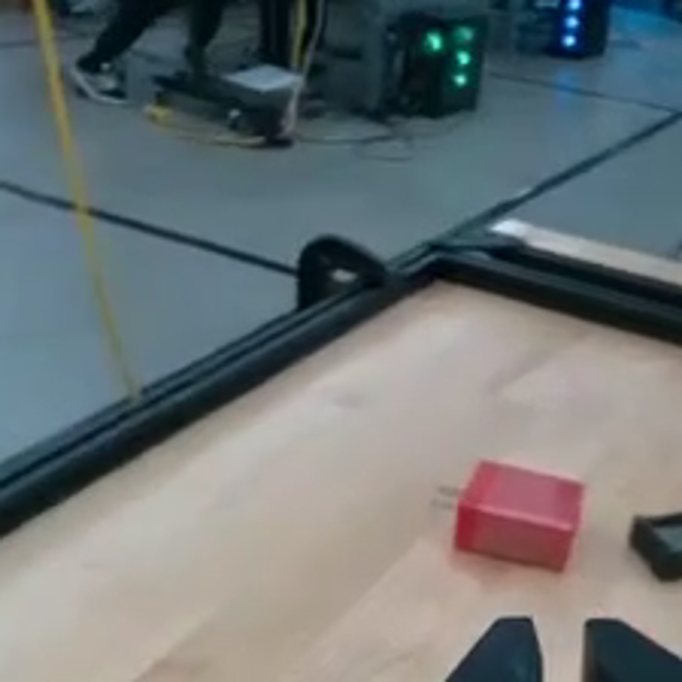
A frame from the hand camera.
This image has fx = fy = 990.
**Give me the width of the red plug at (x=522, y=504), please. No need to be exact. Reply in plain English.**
Width-wise, the red plug at (x=522, y=504) comes in at 6 cm.

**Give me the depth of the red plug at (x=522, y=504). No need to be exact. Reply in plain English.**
The red plug at (x=522, y=504) is at a depth of 47 cm.

